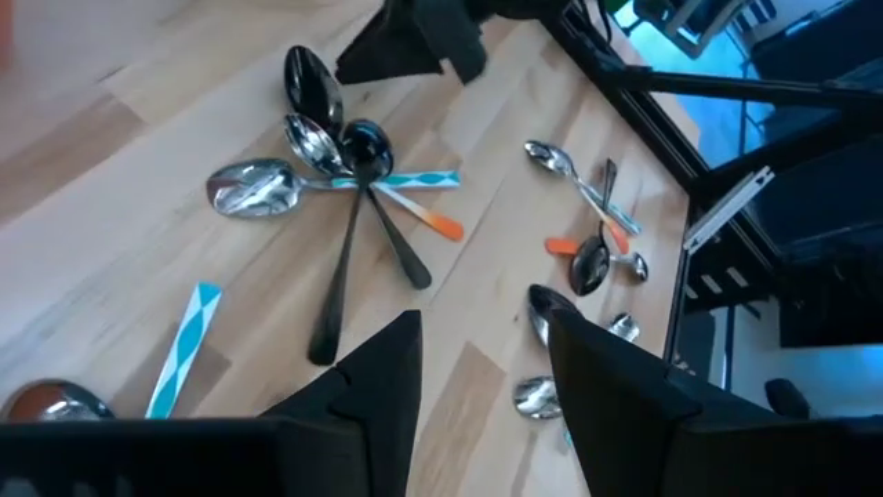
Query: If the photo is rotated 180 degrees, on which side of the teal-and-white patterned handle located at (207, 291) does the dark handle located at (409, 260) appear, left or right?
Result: Left.
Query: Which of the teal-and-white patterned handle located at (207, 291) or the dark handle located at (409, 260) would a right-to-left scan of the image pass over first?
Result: The dark handle.
